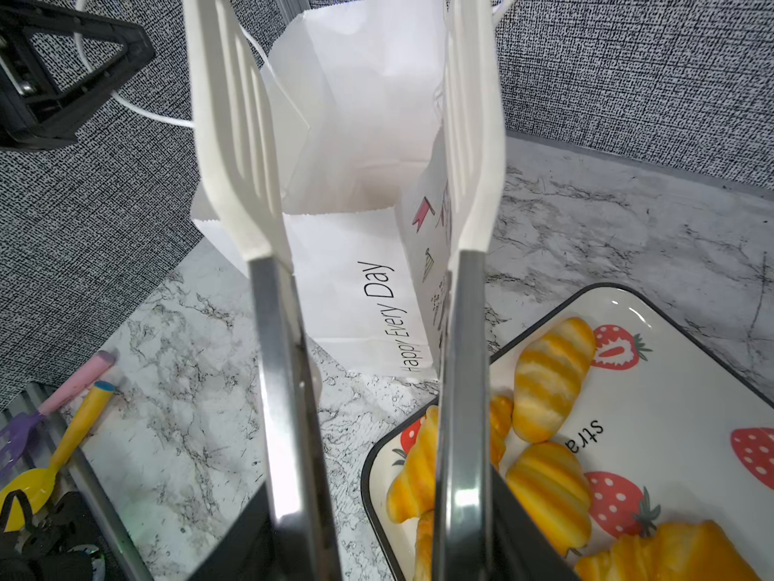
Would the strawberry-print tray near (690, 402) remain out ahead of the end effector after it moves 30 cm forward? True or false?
false
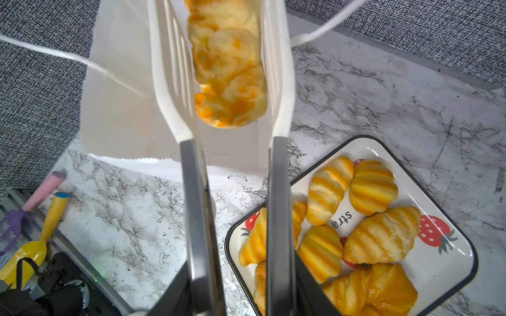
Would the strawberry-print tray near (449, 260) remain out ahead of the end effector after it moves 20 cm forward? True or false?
false
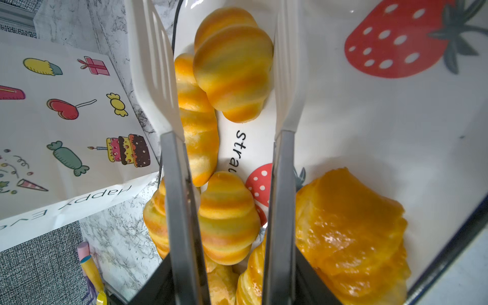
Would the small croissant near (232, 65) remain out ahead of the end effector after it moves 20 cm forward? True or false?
false
